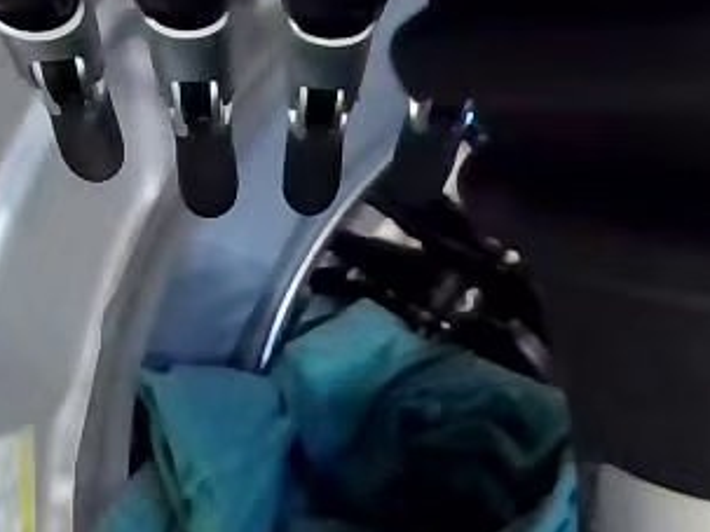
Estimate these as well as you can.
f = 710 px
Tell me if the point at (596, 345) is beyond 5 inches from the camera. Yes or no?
no
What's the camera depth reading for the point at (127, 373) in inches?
9.3
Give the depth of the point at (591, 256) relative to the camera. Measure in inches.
2.4
